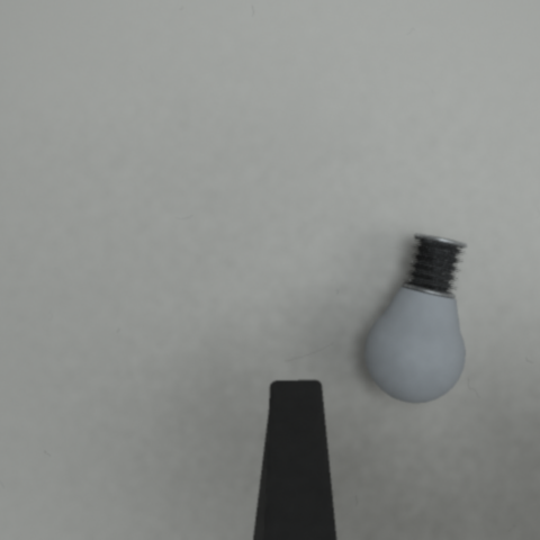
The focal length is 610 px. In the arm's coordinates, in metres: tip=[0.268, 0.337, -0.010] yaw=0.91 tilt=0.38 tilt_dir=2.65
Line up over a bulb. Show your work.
Bulb: at (420, 329)
Going straight down, the gripper lands at: (436, 348)
Error right in the picture ≈ -0.004 m
Error up in the picture ≈ 0.006 m
Picture right, in the arm's axes = (cos(yaw), sin(yaw)) = (cos(0.91), sin(0.91)) = (0.614, 0.790)
Picture up, in the arm's axes = (-sin(yaw), cos(yaw)) = (-0.790, 0.614)
Move = error right * picture right + error up * picture up = -0.004 * (0.614, 0.790) + 0.006 * (-0.790, 0.614) = (-0.007, 0.001) m
Target = tip + move = (0.268, 0.337) + (-0.007, 0.001) = (0.261, 0.338) m
Distance to move = sqrt((-0.007)^2 + 0.001^2) = 0.007 m
Lined up already (within 0.02 m)? 0.007 < 0.02, so yes
